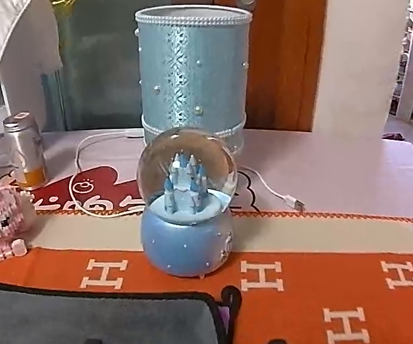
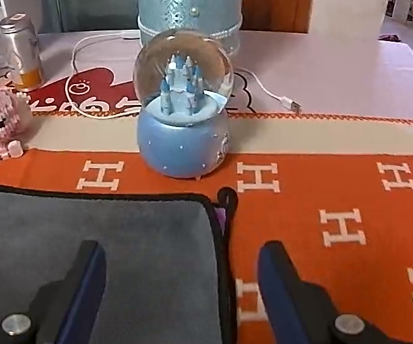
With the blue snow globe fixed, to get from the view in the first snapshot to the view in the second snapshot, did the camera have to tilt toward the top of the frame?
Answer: no
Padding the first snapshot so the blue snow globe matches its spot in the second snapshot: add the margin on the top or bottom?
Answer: bottom
